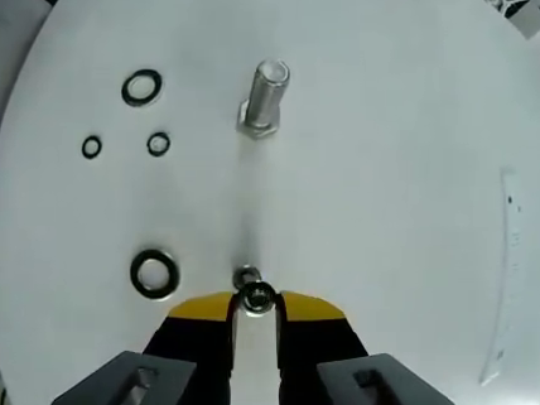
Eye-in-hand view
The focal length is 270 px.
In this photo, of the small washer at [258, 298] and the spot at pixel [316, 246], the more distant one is the spot at pixel [316, 246].
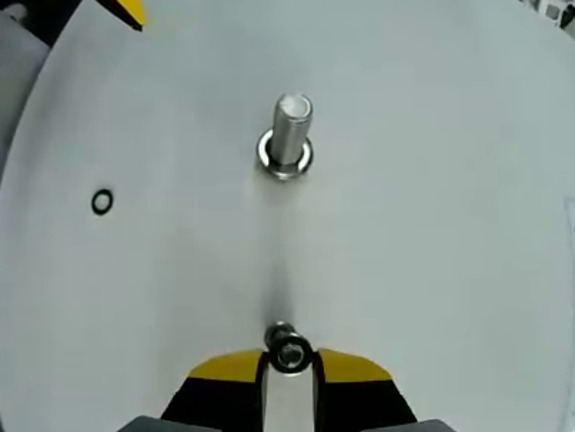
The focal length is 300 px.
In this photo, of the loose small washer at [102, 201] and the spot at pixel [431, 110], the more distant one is the spot at pixel [431, 110].
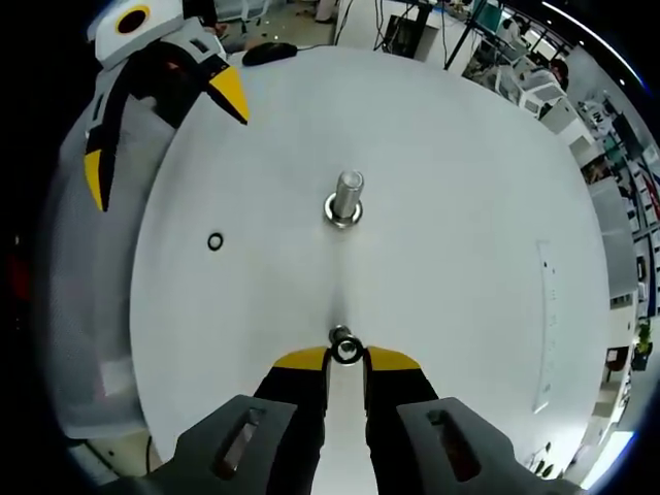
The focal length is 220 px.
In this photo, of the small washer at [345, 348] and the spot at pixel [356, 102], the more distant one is the spot at pixel [356, 102].
